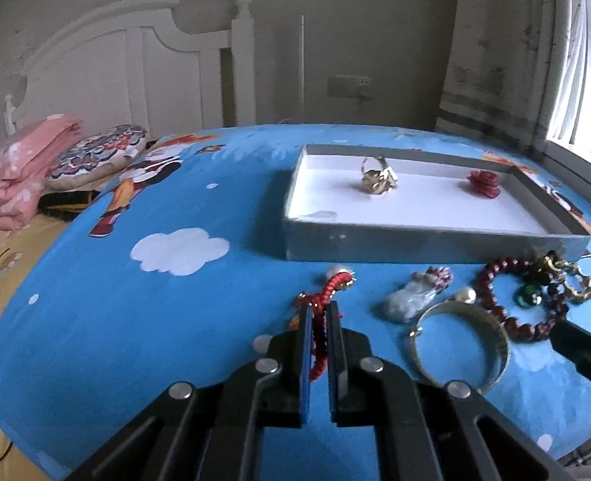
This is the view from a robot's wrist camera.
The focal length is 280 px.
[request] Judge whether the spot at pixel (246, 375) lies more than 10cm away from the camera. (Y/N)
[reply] N
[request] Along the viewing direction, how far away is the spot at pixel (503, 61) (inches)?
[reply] 19.8in
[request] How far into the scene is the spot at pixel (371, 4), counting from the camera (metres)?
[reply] 0.703m
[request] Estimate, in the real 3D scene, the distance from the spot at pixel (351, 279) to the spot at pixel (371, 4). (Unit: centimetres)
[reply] 104.0cm
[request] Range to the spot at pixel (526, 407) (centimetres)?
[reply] 8.8cm
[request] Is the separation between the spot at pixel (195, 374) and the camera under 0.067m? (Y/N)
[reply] N
